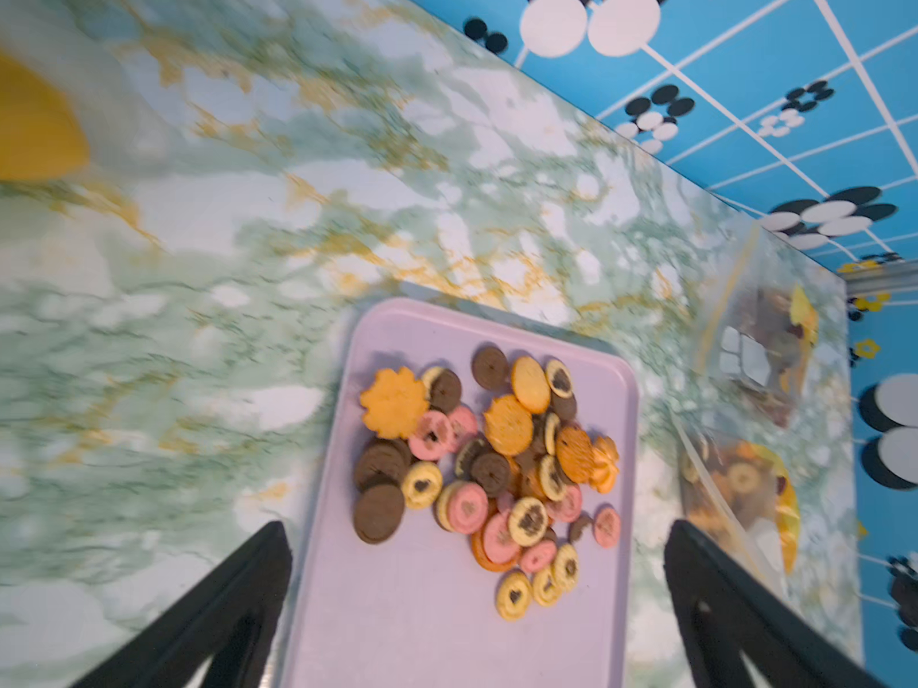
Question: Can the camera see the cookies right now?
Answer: yes

